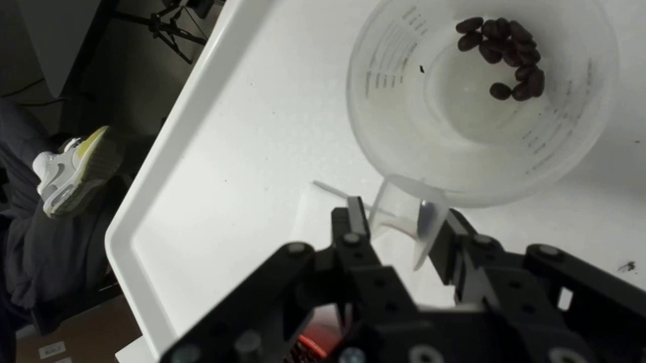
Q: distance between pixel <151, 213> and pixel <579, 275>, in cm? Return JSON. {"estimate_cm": 44.7}
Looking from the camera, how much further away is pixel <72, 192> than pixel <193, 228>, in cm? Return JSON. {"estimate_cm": 73.7}
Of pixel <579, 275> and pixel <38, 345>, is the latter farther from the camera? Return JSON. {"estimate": true}
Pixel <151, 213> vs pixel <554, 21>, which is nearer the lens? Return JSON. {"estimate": "pixel <554, 21>"}
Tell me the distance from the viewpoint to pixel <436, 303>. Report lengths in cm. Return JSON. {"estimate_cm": 24.2}
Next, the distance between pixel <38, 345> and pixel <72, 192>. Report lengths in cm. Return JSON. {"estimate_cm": 158.6}
